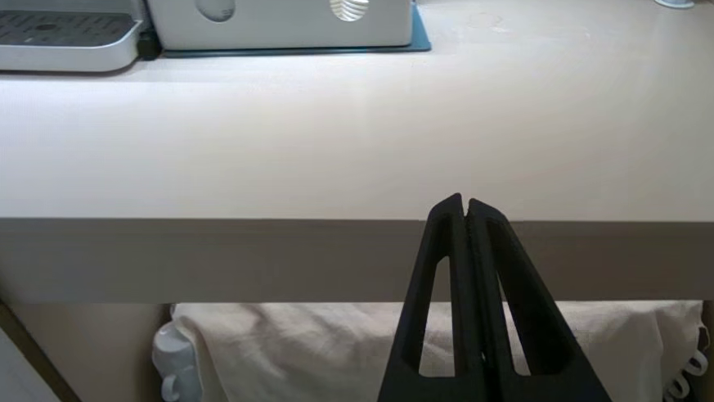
counter (x, y) ... (419,142)
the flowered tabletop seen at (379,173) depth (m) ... flowered tabletop not visible
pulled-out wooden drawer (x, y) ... no pulled-out wooden drawer visible
